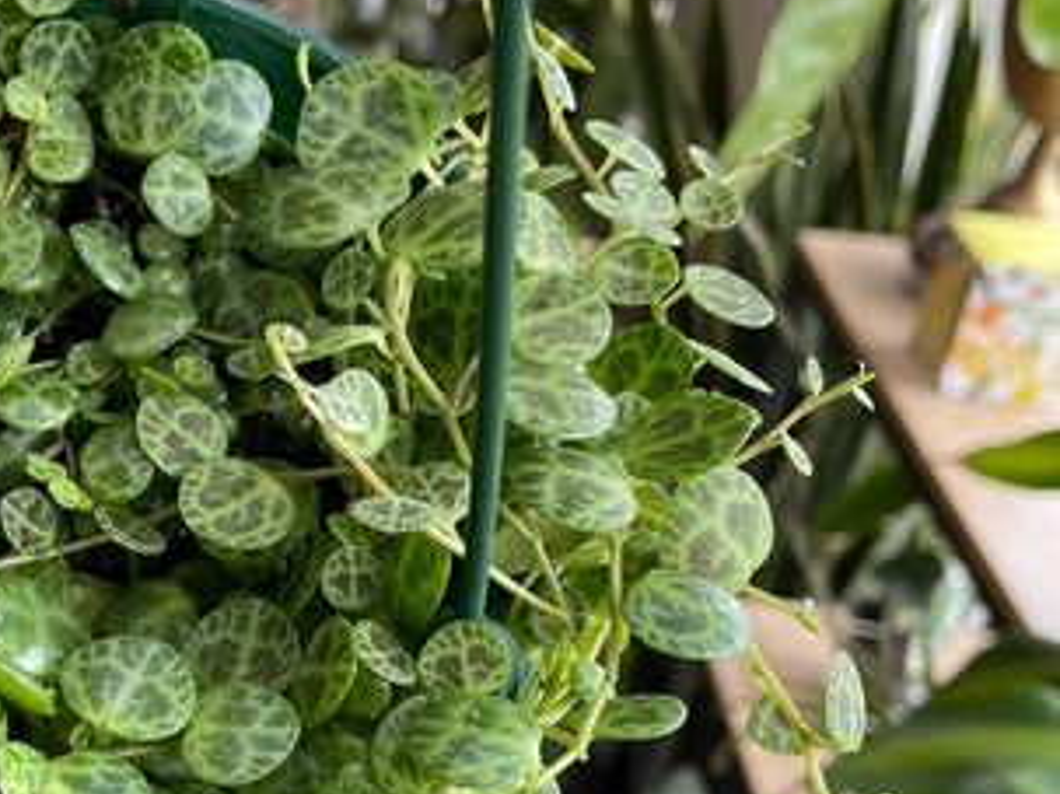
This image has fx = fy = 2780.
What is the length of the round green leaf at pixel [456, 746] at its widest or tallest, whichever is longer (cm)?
Roughly 1.9 centimetres.

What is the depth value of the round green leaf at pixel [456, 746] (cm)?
Roughly 31.4 centimetres.

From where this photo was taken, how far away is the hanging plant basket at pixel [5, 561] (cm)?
Roughly 33.6 centimetres.

